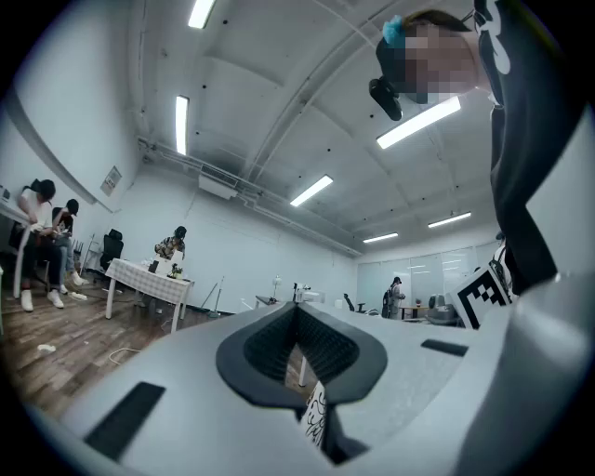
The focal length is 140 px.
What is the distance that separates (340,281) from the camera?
214.36 inches

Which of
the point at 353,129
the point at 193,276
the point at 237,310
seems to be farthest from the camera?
the point at 237,310

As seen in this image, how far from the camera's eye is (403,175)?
2881mm

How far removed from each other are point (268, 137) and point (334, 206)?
3110 millimetres

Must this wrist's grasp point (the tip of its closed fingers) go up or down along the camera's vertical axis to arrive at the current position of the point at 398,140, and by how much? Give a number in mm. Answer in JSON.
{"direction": "up", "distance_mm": 1322}

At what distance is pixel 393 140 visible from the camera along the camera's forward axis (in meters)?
1.451

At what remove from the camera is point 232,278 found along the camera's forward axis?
129.83 inches

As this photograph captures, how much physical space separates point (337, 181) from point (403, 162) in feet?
5.567

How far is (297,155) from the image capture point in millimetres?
2916

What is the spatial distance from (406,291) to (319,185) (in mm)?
4589

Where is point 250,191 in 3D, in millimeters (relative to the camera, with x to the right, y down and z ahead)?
(-1187, -1136, 3479)

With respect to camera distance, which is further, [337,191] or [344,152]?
[337,191]

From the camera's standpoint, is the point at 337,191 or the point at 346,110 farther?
the point at 337,191

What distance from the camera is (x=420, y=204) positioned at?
3.543 metres

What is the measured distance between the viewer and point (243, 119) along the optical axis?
80.21 inches

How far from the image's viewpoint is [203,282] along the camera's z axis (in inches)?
113.40

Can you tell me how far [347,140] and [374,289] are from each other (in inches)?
203.24

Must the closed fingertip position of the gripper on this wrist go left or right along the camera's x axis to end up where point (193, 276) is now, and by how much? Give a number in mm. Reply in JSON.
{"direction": "left", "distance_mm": 2385}

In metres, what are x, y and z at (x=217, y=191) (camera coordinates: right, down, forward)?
(-1.995, -1.103, 3.201)

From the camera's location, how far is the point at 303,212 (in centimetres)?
488.6

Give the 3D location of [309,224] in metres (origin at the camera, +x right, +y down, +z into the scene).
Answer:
(0.451, -0.391, 4.911)

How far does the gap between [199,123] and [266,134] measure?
142.2 cm

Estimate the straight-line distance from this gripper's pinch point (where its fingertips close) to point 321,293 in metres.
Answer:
2.301

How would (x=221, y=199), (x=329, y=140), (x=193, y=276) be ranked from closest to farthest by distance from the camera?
(x=329, y=140) < (x=193, y=276) < (x=221, y=199)

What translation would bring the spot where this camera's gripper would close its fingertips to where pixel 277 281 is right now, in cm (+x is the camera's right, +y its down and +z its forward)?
(-27.1, 59.0, 180.6)

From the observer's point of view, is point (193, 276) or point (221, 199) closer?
point (193, 276)

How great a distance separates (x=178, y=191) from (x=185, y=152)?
4.499 ft
